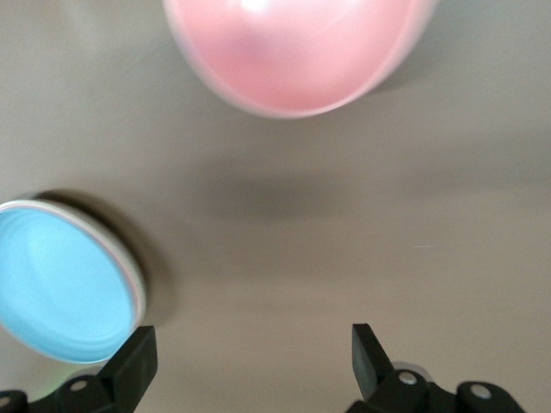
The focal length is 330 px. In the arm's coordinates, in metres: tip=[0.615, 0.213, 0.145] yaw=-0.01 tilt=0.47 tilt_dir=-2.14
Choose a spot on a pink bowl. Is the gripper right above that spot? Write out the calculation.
Pink bowl: at (278, 58)
Going straight down, the gripper lands at: (307, 196)
Error right in the picture: about -0.022 m
Error up in the picture: about 0.111 m
Picture right, in the arm's axes = (cos(yaw), sin(yaw)) = (cos(-0.01), sin(-0.01)) = (1.000, -0.010)
Picture up, in the arm's axes = (-sin(yaw), cos(yaw)) = (0.010, 1.000)
Move = error right * picture right + error up * picture up = -0.022 * (1.000, -0.010) + 0.111 * (0.010, 1.000) = (-0.021, 0.111) m
Target = tip + move = (0.615, 0.213) + (-0.021, 0.111) = (0.594, 0.324) m
Distance to move = sqrt((-0.021)^2 + 0.111^2) = 0.113 m
Lined up (within 0.02 m)? 0.113 >= 0.02, so no
